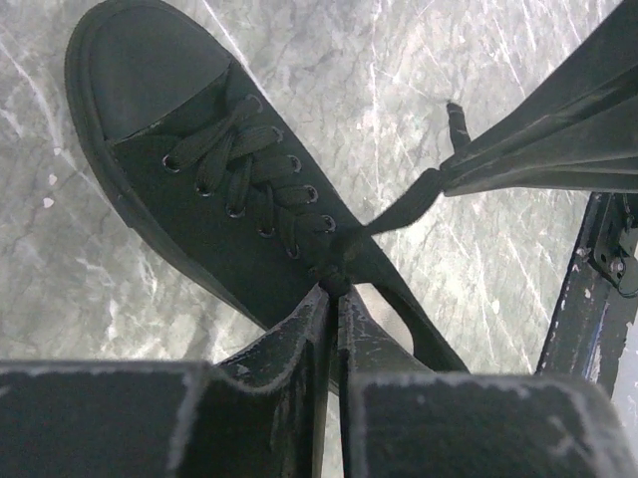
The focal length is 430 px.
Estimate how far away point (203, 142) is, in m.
0.186
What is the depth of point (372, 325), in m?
0.104
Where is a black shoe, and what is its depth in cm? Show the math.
Position in the image: (215, 183)
Endpoints: (177, 267), (314, 161)
Size in pixels = sqrt((314 - 177)**2 + (267 - 161)**2) = 173 px
Physical size ~ 8.3 cm
Distance = focal length * physical size / size in pixels = 430 * 8.3 / 173 = 20.6 cm
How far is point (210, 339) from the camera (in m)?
0.227
